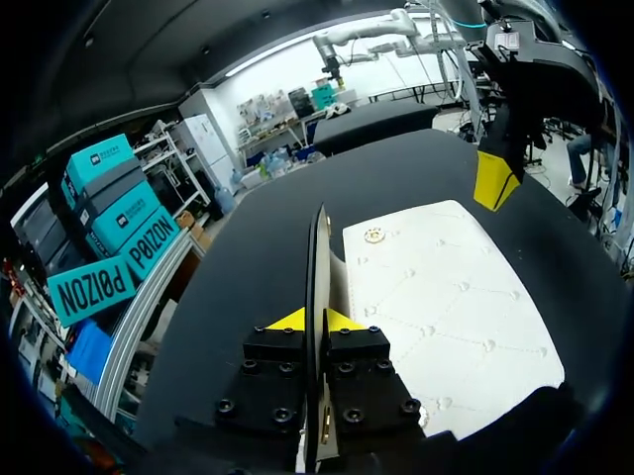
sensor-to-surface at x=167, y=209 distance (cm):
268.5
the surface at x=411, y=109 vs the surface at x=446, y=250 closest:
surface at x=446, y=250
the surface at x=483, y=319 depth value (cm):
12.8
